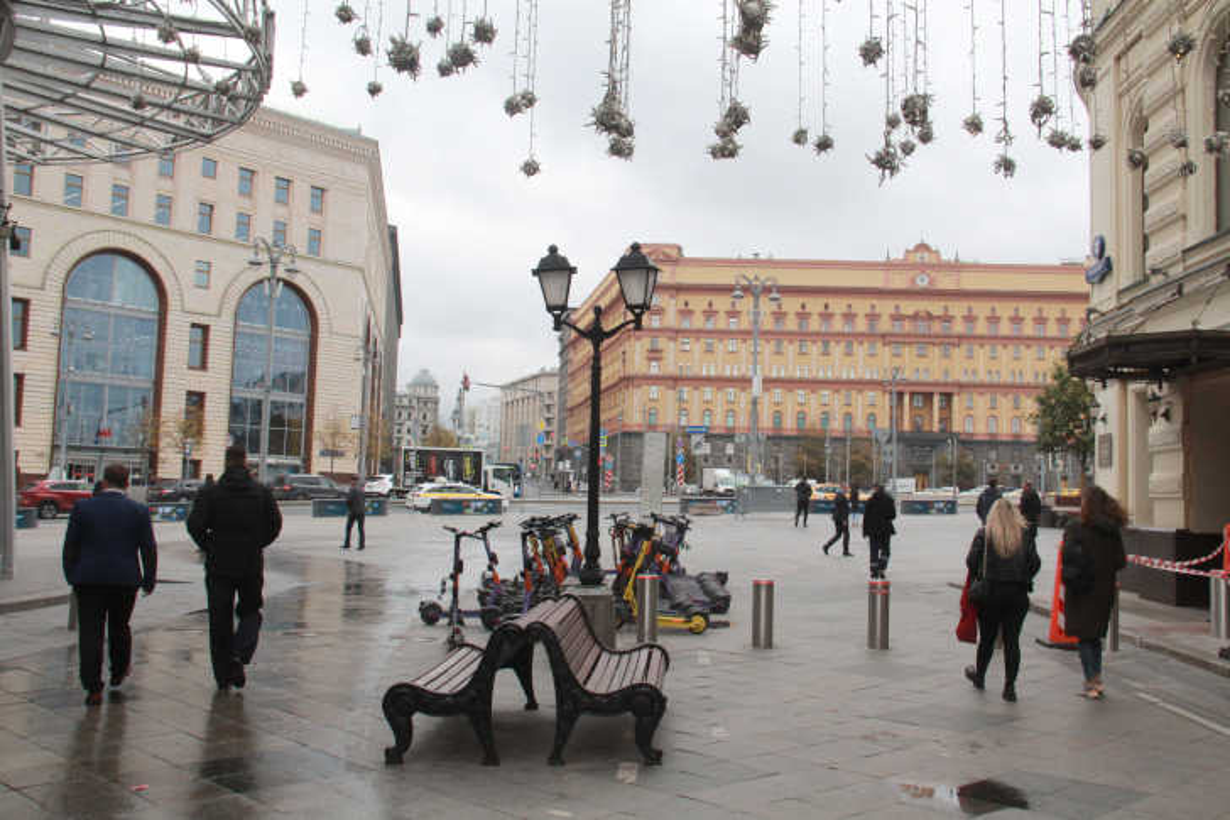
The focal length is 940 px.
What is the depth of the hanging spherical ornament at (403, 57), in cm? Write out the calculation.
Opposite edges: (389, 36), (415, 80)
Actual size: about 30.6 cm
Size in the image = sqrt((415 - 389)^2 + (80 - 36)^2) = 51 px
Distance from the camera = focal length * actual size / size in the image = 940 * 30.6 / 51 = 564.0 cm
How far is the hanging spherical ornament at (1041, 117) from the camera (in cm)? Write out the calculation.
Opposite edges: (1040, 94), (1040, 138)
Actual size: about 29.1 cm
Size in the image = 138 - 94 = 44 px
Distance from the camera = focal length * actual size / size in the image = 940 * 29.1 / 44 = 621.7 cm
